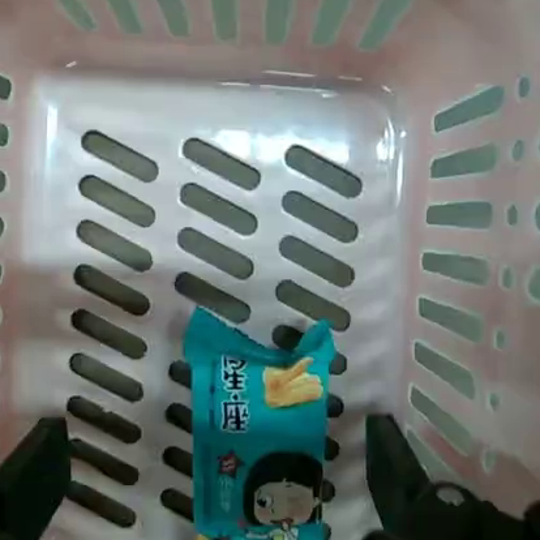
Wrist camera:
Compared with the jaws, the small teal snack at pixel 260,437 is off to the right.
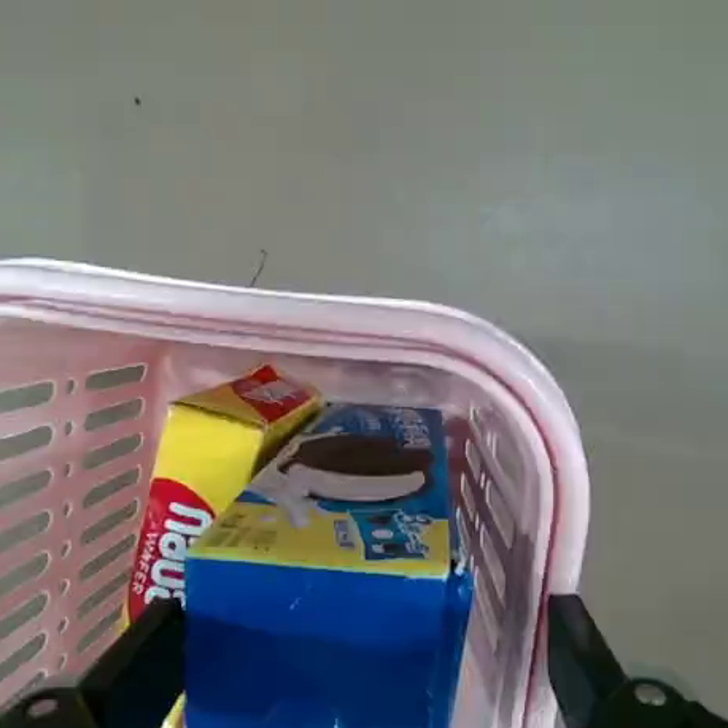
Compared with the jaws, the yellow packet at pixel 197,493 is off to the left.
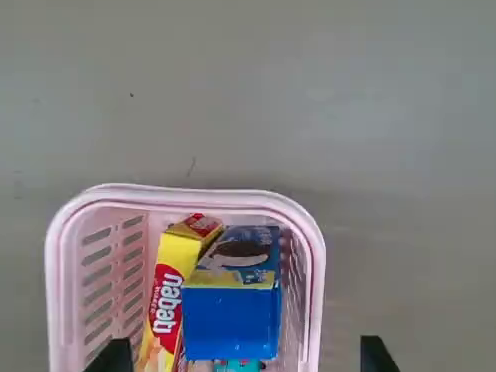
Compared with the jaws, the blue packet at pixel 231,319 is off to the left.
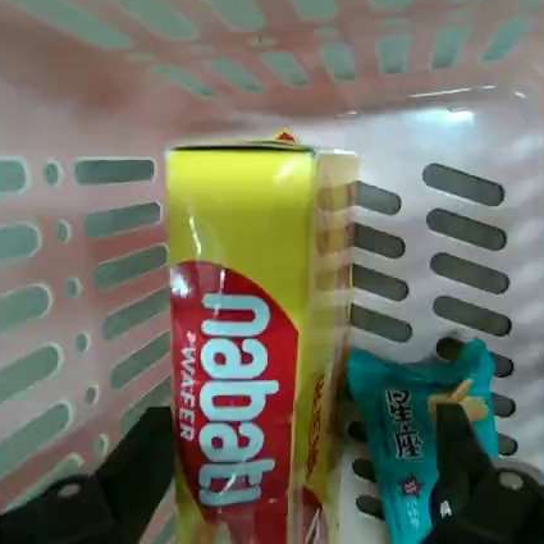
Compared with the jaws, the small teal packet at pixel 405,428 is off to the right.
